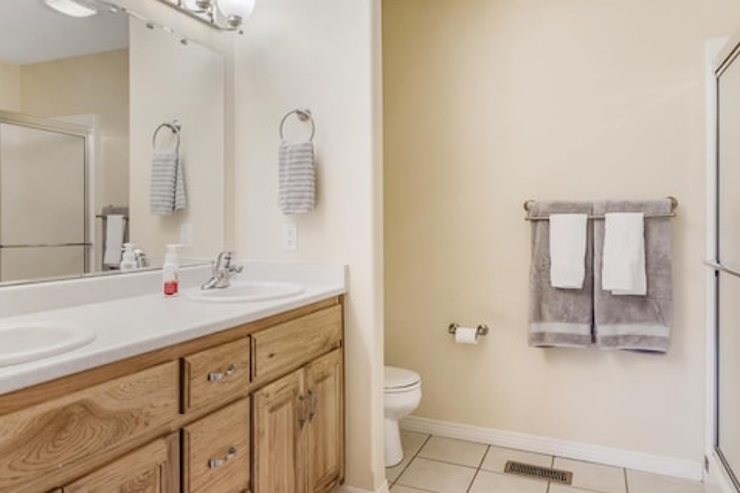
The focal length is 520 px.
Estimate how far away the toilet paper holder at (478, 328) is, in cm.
275.7
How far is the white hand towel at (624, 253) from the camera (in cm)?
236.5
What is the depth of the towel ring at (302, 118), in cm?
223.8
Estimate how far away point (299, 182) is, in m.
2.152
